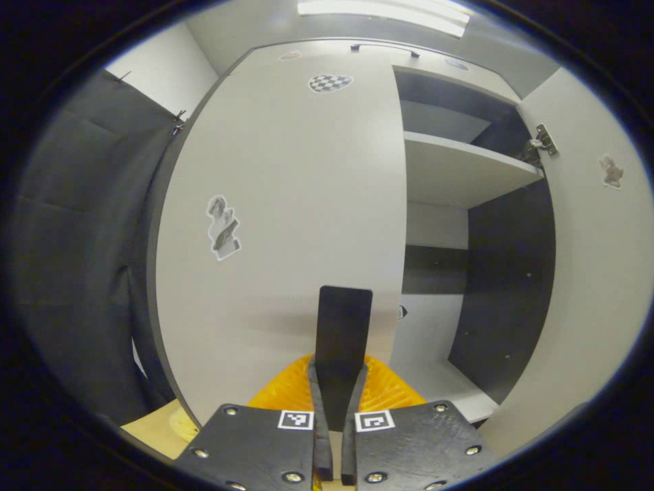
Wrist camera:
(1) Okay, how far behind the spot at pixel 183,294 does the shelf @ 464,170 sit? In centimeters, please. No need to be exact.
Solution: 8 cm
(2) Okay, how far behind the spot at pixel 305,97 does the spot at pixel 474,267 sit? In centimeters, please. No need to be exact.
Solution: 22 cm
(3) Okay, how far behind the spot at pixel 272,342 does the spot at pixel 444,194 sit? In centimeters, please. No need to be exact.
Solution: 20 cm
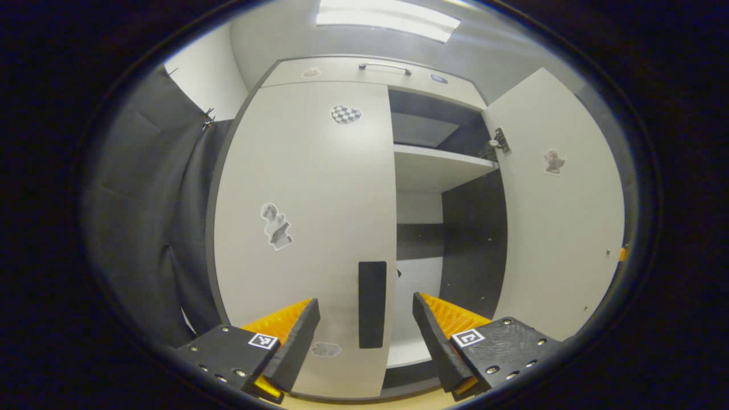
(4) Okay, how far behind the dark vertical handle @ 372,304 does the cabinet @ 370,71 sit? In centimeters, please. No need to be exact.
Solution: 11 cm
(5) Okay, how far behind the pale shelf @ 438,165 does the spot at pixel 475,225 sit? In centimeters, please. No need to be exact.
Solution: 7 cm
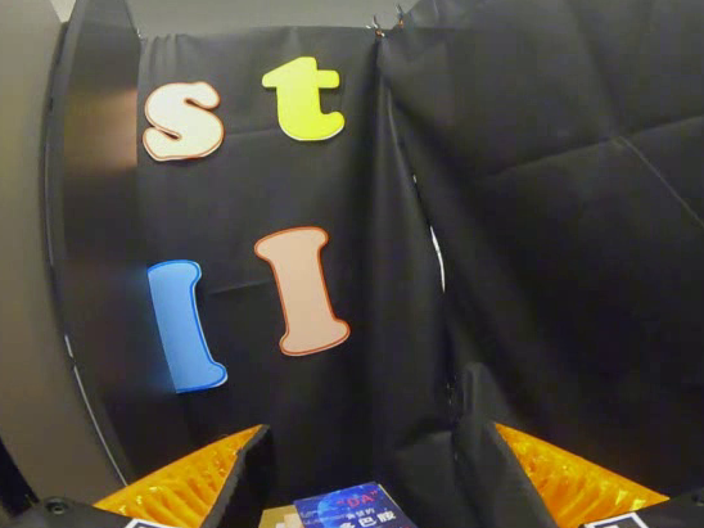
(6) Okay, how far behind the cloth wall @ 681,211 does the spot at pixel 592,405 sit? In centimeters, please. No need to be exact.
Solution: 20 cm
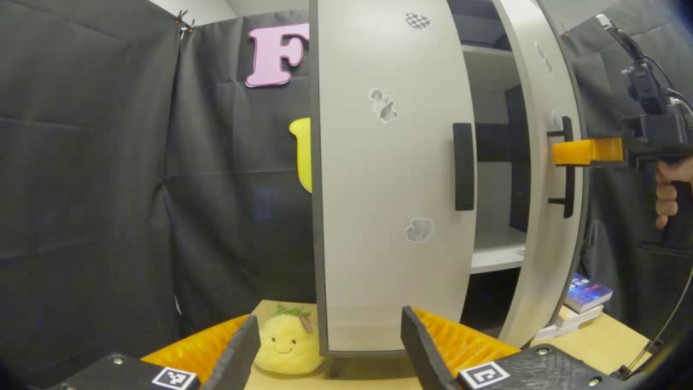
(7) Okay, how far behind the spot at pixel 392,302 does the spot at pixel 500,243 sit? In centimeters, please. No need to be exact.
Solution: 12 cm
